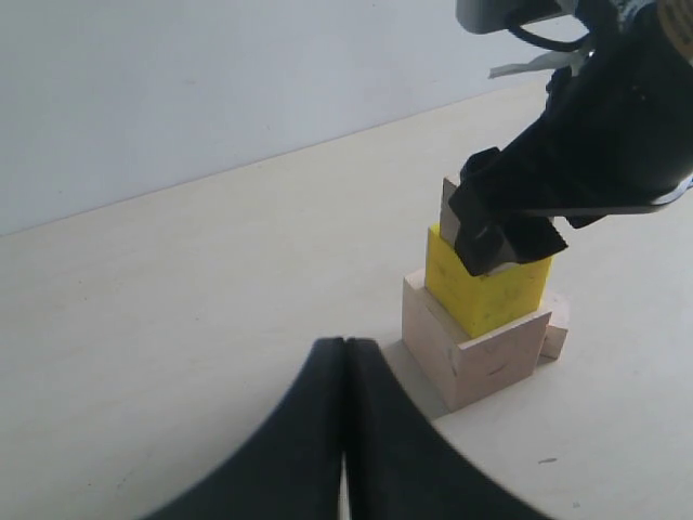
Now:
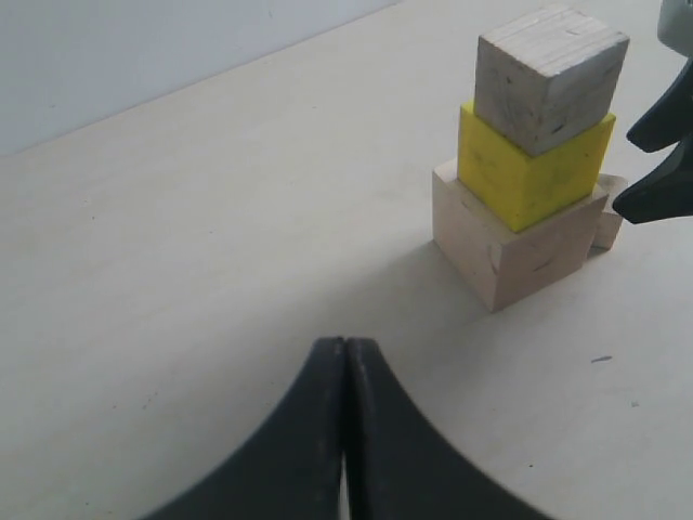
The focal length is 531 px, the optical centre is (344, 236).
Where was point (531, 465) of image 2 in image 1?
out of view
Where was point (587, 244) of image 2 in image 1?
[536, 353]
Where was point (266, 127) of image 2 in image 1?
[256, 224]
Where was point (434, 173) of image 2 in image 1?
[405, 280]
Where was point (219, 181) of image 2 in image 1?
[208, 271]
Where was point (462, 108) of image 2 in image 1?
[430, 230]
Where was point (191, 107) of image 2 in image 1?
[188, 202]
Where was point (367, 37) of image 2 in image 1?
[352, 152]
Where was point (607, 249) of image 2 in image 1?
[555, 359]
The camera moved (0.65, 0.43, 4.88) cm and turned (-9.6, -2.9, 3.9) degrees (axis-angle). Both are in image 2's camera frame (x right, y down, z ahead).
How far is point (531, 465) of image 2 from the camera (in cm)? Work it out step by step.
Match in image 1: out of view, so can't triangulate
Depth by eye: about 31.5 cm
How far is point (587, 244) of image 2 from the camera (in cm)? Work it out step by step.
Match in image 1: (536, 353)
Lens distortion: small
Corrected for the turn = (536, 353) rotated by (9.6, 2.9, -3.9) degrees = (567, 250)
Shift in x = 567 - 587 = -20 px
Pixels from centre = 567 - 344 = 223 px
Depth = (focal length * move right - pixels from centre * move ahead) / shift = (531 * 0.65 - 223 * 4.88) / (-20) = (345.15 - 1088.24) / (-20) = -743.09 / (-20) = 37.2 cm
